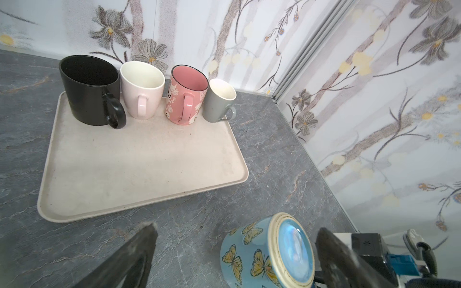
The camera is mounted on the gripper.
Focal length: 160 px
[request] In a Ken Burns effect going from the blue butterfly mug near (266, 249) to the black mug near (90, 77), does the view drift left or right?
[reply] left
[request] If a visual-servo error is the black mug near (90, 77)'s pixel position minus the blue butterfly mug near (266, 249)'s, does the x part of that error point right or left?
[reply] left
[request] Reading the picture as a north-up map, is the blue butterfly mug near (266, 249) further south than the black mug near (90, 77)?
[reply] yes
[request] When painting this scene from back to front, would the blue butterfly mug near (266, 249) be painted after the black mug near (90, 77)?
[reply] yes
